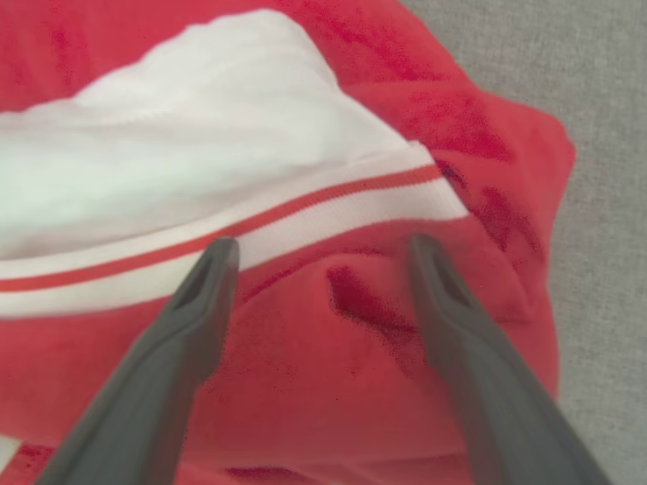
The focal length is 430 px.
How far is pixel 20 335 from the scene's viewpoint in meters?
0.112

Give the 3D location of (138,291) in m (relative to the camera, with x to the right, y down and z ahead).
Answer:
(-0.046, 0.012, 0.109)

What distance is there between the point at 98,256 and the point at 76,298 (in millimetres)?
12

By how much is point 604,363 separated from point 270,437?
11.7cm

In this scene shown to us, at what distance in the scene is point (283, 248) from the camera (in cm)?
10.6

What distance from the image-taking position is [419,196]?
0.328 feet

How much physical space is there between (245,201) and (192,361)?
42 mm

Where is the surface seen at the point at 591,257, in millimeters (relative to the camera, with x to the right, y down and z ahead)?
(92, 5, 143)

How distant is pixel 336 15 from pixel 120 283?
9.2 cm

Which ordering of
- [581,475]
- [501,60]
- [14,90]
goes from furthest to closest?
1. [501,60]
2. [14,90]
3. [581,475]

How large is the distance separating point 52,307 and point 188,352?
0.186 ft

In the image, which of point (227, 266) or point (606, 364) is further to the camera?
point (606, 364)

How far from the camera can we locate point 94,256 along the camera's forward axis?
0.108 meters

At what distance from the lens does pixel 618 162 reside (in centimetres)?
14.1

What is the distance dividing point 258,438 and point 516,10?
0.510 ft

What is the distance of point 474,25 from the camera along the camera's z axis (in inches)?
5.60

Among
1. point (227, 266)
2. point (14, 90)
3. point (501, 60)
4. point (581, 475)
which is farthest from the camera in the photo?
point (501, 60)

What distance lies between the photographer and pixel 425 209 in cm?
10.0

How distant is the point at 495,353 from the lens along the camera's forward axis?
71mm

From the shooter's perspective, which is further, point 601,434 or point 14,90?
point 601,434

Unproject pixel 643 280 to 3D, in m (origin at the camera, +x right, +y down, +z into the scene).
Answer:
(0.110, 0.013, 0.142)

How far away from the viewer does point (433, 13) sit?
143mm

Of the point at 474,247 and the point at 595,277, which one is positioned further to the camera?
the point at 595,277
